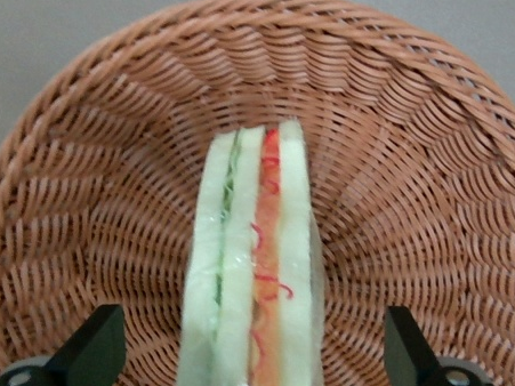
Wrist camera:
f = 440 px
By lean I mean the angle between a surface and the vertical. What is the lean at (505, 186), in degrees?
Approx. 23 degrees
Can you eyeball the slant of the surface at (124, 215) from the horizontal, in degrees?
Approx. 5 degrees
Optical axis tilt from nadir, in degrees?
Approx. 13 degrees
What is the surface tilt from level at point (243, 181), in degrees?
Approx. 46 degrees
